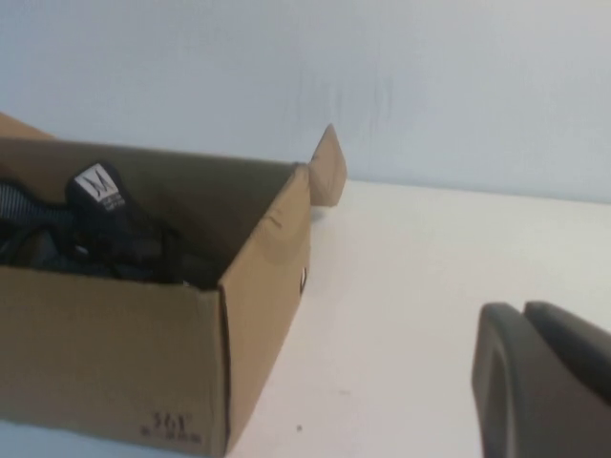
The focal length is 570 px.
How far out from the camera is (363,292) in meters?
0.524

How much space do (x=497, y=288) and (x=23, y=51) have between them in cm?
71.6

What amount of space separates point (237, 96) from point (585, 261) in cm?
47.0

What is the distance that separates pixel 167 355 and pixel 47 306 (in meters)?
0.068

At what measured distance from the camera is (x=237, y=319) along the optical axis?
31.4cm

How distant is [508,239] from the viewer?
63.0 centimetres

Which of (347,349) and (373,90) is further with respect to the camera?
(373,90)

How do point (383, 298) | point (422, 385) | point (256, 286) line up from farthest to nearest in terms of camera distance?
point (383, 298)
point (422, 385)
point (256, 286)

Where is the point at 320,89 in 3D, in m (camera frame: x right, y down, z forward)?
(0.030, -0.190, 0.746)

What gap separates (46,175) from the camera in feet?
1.690

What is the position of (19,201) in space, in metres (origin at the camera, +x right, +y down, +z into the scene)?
(-0.223, -0.027, 0.466)

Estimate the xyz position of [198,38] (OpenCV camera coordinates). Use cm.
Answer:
(-12.9, -25.6, 75.1)

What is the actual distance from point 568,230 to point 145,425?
52.3 cm

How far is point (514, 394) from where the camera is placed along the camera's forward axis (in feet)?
0.285

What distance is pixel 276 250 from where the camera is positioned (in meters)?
0.379

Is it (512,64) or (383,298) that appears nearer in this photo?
(383,298)

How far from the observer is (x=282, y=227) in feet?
1.275

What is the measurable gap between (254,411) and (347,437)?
0.064m

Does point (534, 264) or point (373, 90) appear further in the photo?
point (373, 90)

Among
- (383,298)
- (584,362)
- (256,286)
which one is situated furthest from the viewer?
(383,298)

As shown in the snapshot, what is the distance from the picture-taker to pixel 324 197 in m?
0.599

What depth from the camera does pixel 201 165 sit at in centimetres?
48.0

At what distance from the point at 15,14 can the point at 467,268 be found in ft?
2.266
